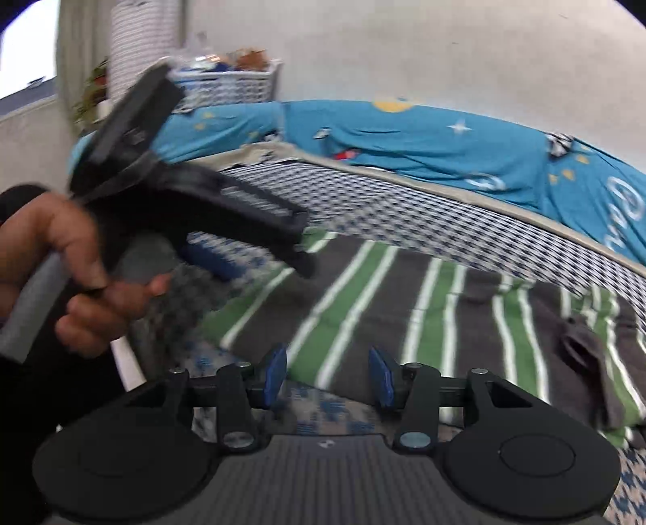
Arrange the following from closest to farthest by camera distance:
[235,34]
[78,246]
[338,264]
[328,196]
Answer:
[78,246] → [338,264] → [328,196] → [235,34]

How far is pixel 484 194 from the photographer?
1.587 feet

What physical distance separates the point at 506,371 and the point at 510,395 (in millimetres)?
130

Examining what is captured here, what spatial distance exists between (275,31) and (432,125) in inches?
26.38

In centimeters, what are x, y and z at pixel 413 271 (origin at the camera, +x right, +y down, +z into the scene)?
(8.5, -0.8, 28.8)

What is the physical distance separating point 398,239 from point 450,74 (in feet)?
1.503

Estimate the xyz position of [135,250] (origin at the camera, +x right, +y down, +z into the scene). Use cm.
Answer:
(-12.4, -1.8, 16.5)

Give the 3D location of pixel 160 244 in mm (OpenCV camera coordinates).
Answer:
(-109, -23, 175)

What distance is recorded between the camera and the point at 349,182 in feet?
1.812

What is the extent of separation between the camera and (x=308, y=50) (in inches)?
27.64

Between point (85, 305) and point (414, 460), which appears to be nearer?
point (414, 460)

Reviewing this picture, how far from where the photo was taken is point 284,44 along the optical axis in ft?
2.427

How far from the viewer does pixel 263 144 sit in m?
0.719

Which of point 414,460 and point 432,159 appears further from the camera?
point 432,159

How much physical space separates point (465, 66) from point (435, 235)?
0.440 m

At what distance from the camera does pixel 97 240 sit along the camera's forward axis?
5.58 inches

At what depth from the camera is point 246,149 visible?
70.2 centimetres

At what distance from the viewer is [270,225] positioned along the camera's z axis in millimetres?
157

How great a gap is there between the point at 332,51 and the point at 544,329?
83.0 cm

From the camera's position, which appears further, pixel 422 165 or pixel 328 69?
pixel 328 69

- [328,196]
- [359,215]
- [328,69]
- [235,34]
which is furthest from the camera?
[235,34]

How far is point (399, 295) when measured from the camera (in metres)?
0.258

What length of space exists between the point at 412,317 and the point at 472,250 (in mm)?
171
